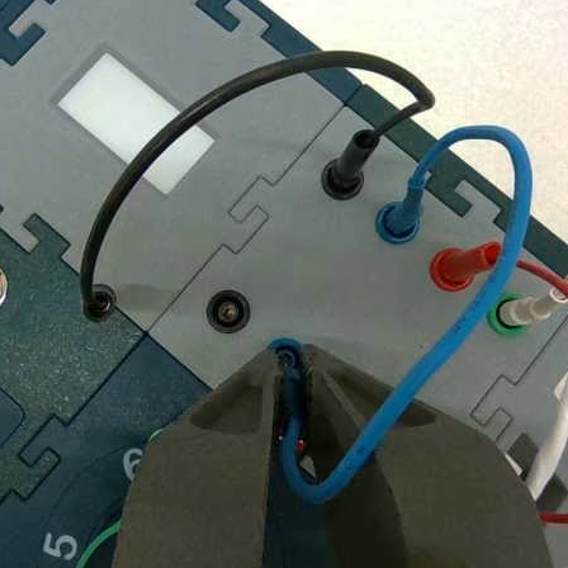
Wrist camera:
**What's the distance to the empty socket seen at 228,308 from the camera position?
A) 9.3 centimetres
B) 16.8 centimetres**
B

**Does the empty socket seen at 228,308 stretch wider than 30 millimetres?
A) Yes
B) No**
B

